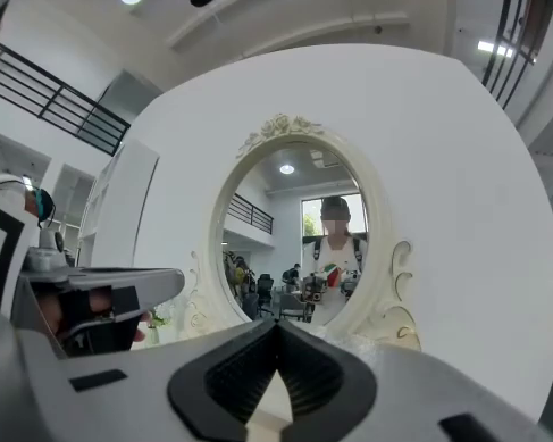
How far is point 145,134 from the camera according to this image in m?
1.43

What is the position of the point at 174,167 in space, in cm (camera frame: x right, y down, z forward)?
(-56.2, -30.3, 84.8)

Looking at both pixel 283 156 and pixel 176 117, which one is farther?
pixel 176 117

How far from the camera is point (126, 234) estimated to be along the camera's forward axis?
2.805ft

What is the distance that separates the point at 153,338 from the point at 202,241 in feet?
1.30

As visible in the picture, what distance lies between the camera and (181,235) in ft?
2.13

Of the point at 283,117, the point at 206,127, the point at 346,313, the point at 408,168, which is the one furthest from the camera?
the point at 206,127

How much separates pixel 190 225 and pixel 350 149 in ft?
2.01

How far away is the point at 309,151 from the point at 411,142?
0.981 feet

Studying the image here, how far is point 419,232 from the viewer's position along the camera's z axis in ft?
0.99

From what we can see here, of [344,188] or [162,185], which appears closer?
[344,188]

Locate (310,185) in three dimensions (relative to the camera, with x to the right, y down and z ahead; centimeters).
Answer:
(10.0, -10.5, 49.7)

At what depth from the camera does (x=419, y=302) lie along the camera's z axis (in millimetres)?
259

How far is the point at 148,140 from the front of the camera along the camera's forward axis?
130.6 centimetres

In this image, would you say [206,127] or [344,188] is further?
[206,127]

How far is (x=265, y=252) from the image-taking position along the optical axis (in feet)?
1.66

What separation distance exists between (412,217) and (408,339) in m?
0.26

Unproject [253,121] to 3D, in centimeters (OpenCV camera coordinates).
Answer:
(-9.0, -39.9, 63.0)

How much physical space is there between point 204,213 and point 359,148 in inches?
20.77

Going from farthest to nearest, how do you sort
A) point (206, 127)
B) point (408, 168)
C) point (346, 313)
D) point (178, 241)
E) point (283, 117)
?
point (206, 127) > point (178, 241) > point (283, 117) > point (408, 168) > point (346, 313)

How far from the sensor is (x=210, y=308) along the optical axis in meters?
0.46

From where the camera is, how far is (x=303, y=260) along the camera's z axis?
44.1cm

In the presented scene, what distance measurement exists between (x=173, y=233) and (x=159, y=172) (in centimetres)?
53.2
